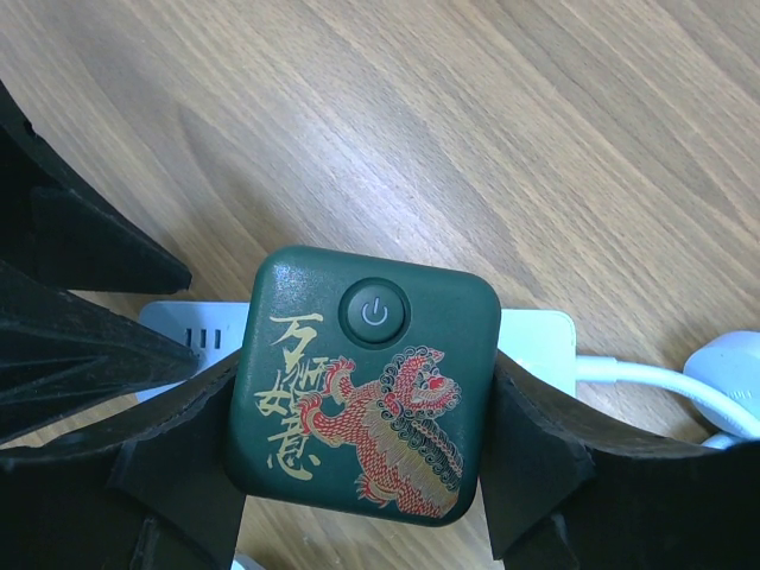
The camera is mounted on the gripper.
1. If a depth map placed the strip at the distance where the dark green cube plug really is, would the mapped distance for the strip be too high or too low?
Too low.
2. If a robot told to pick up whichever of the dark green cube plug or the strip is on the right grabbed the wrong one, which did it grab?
The dark green cube plug.
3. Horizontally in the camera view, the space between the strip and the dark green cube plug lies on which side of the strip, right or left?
Left.
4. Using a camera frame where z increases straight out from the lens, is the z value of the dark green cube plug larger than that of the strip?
No.
